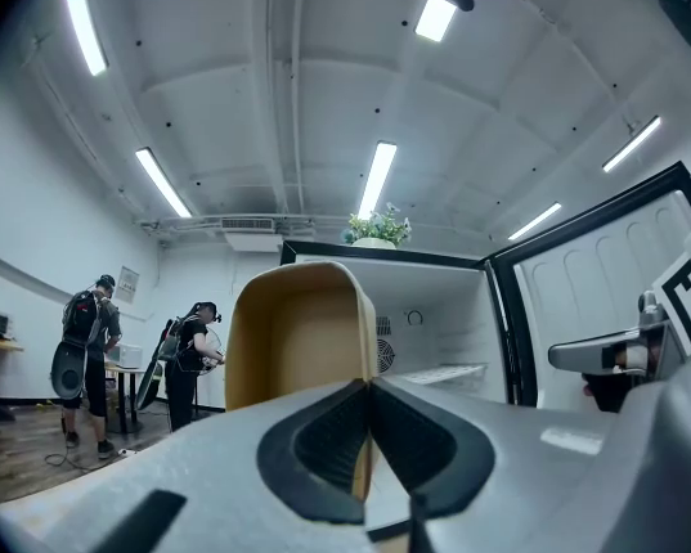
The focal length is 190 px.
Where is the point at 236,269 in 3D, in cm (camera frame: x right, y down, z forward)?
(-208.9, -15.1, 347.7)

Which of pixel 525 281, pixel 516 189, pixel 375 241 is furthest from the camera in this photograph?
pixel 516 189

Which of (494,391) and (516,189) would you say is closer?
(494,391)

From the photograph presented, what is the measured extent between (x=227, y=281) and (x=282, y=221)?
1.544m

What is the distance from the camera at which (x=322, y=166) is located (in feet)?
8.738

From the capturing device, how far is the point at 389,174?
284.4 cm

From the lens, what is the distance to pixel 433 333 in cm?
48.9

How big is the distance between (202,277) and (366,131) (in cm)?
370.9

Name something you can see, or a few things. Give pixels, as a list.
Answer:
- container [297, 341]

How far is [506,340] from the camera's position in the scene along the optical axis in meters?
0.282

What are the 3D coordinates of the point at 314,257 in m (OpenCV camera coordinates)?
(-0.046, -0.028, 0.285)

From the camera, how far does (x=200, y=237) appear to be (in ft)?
11.698

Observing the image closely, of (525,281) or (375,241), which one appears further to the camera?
(375,241)

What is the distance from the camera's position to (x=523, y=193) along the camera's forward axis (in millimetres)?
2873

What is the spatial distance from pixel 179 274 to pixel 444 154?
16.877 ft

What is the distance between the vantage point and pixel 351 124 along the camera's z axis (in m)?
2.107

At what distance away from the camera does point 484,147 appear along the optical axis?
87.46 inches

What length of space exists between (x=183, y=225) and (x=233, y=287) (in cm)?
150.7
